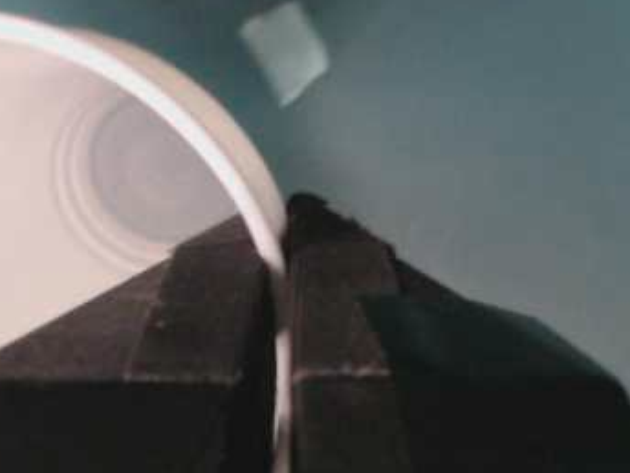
camera depth of the surface at (391, 109): 22.2 cm.
the surface at (563, 297) range from camera: 23.3 cm.
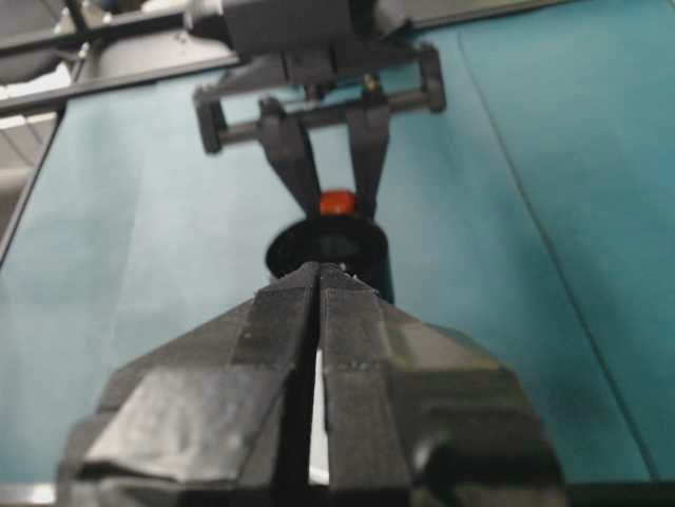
camera depth of the surface at (567, 25): 73.3 cm.
the surface at (147, 145) range from camera: 69.1 cm.
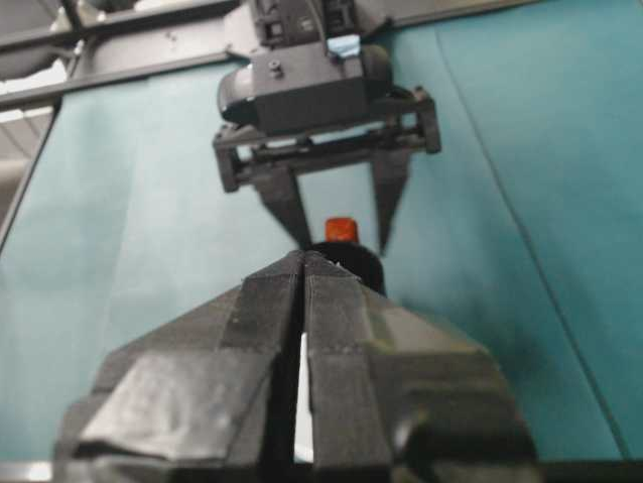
camera depth of the surface at (495, 254): 47.9 cm.
the surface at (143, 162) range from camera: 66.2 cm.
